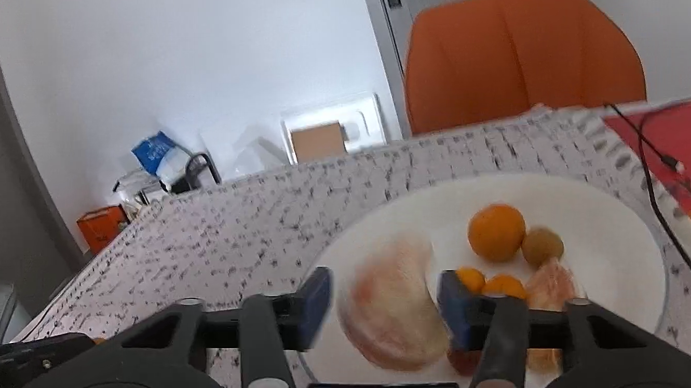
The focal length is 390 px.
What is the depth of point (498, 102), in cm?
69.4
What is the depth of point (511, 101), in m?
0.700
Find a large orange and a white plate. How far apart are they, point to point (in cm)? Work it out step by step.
Large orange: at (497, 226), depth ≈ 23.3 cm
White plate: at (612, 254), depth ≈ 19.2 cm
Difference across the image ≈ 6.2 cm
Depth difference = 23.3 - 19.2 = 4.1 cm
Total distance = √(difference across the image² + depth difference²) = √(6.2² + 4.1²) = 7.4 cm
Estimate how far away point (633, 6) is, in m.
0.955
